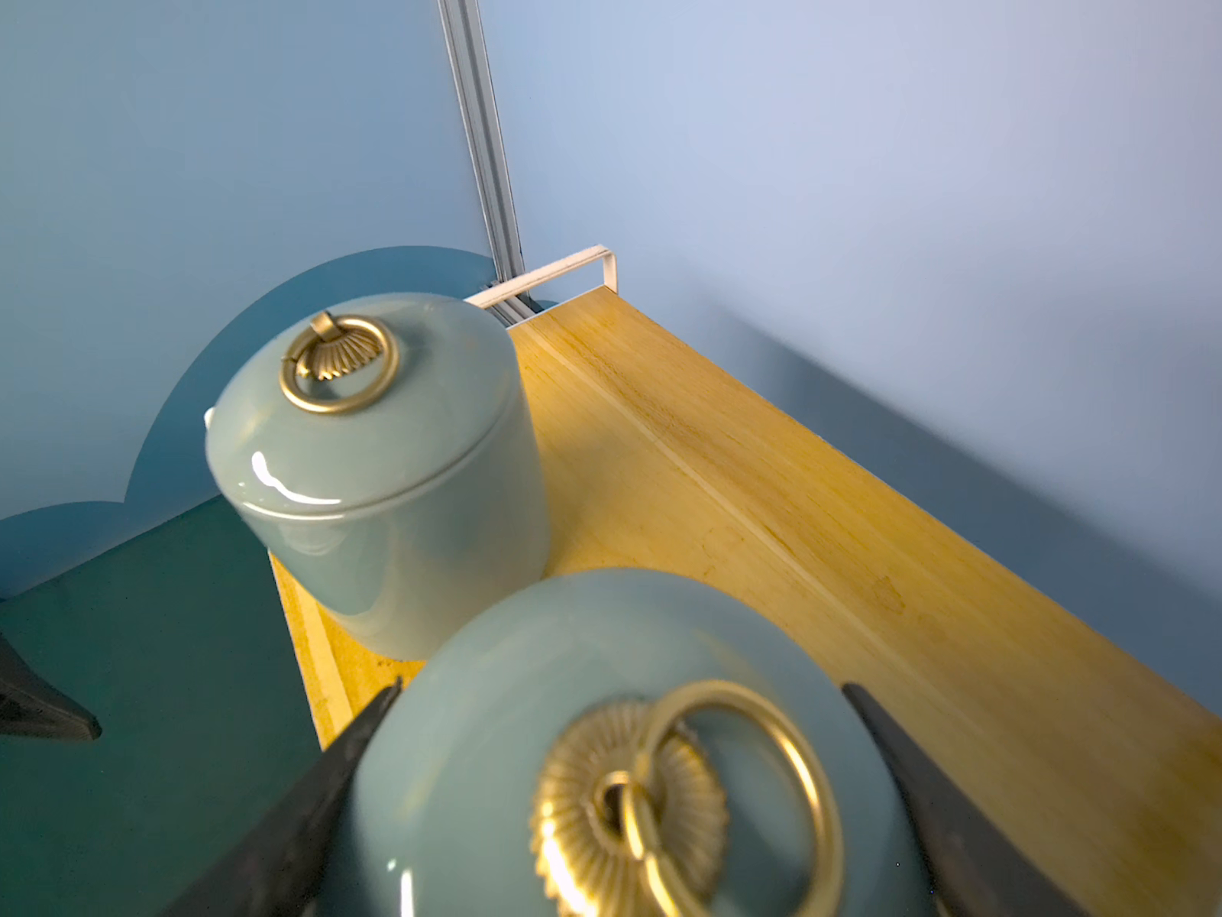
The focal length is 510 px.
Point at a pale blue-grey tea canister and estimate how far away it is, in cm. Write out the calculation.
Location: (373, 453)
Edges: (273, 553), (519, 377)
Span in the image = sqrt((519 - 273)^2 + (553 - 377)^2) = 302 px
True span: about 7.0 cm
Distance = focal length * true span / span in the image = 510 * 7.0 / 302 = 11.8 cm
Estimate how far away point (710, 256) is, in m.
0.448
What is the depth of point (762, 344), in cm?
44.4
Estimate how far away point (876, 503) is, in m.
0.187
